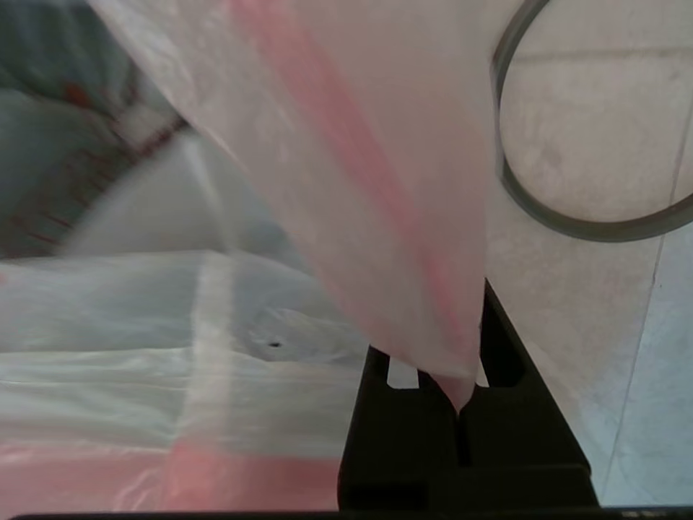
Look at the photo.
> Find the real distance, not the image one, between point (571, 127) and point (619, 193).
approx. 0.08 m
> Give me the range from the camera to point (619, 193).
approx. 0.42 m
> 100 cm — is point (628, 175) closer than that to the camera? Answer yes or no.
yes
